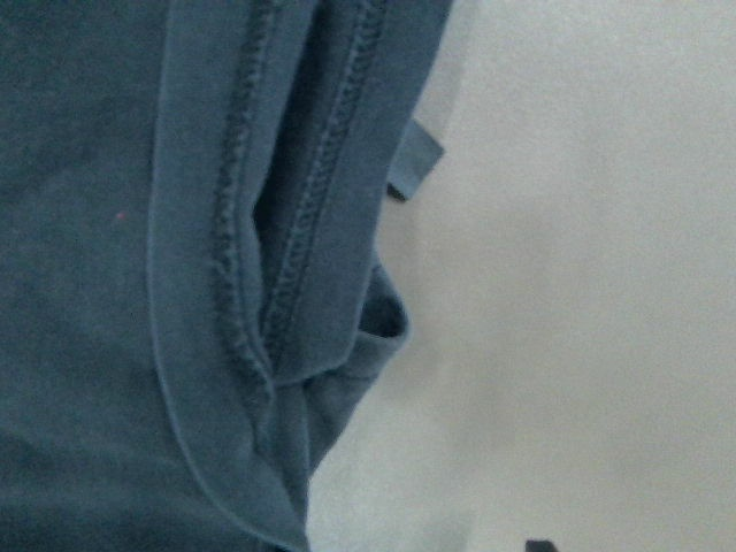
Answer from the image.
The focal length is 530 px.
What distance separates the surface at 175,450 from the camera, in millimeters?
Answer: 127 millimeters
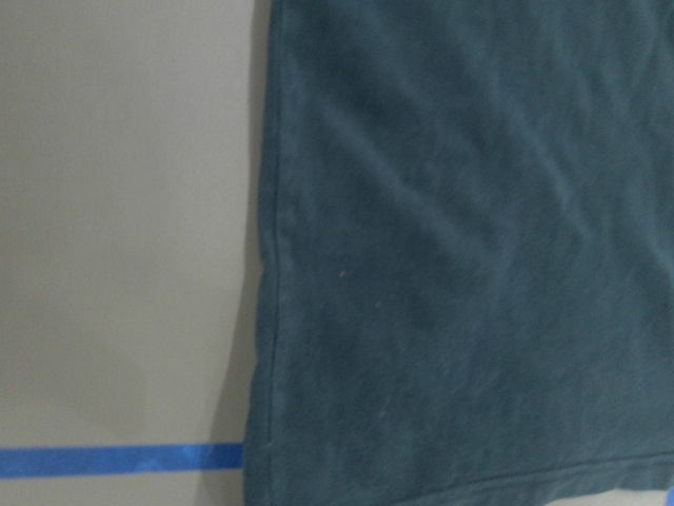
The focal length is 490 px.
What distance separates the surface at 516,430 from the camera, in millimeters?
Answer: 224 millimeters
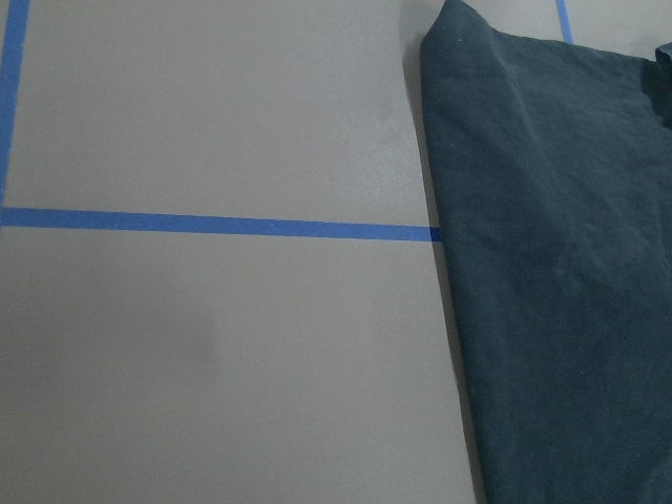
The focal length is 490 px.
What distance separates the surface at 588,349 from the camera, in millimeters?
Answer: 325 millimeters
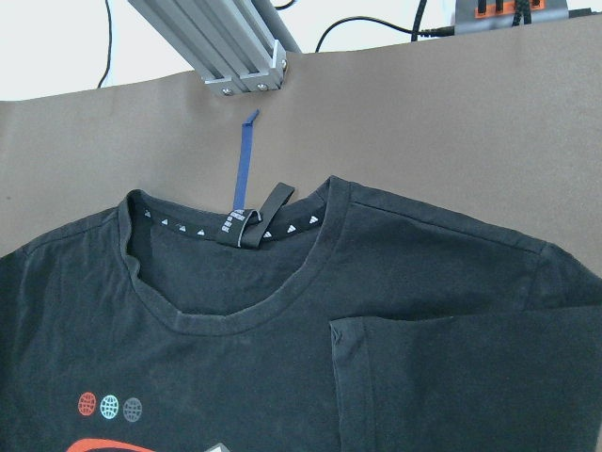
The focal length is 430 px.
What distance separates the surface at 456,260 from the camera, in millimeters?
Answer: 284 millimeters
